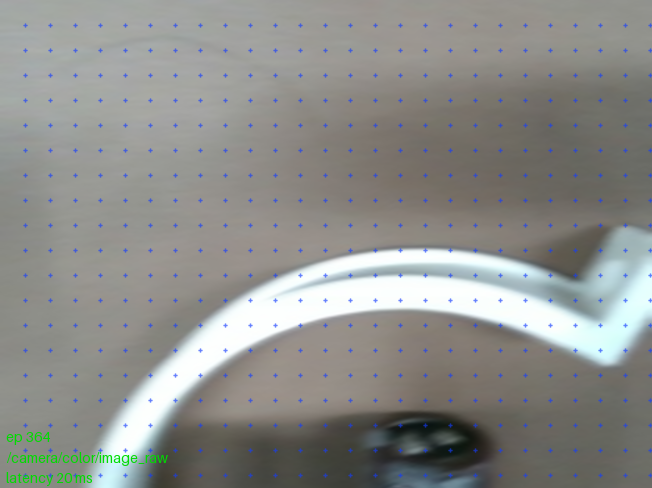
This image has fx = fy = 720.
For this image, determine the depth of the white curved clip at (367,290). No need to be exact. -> The depth at the white curved clip at (367,290) is 15 centimetres.
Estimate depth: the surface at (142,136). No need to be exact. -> Looking through the camera, the surface at (142,136) is about 17 centimetres away.
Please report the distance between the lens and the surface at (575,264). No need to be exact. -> By my estimate, the surface at (575,264) is 17 centimetres from the camera.
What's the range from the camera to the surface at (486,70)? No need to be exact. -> The estimated depth of the surface at (486,70) from the camera is 16 centimetres.
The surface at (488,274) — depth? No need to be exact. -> The distance between the lens and the surface at (488,274) is 16 centimetres.
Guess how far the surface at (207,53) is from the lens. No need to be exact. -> The image puts the surface at (207,53) at a depth of 17 centimetres.
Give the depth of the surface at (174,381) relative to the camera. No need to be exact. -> The camera is separated from the surface at (174,381) by 16 centimetres.
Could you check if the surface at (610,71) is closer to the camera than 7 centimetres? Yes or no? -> no
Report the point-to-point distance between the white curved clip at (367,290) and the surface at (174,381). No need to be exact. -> The real-world distance between the white curved clip at (367,290) and the surface at (174,381) is approximately 5 centimetres.
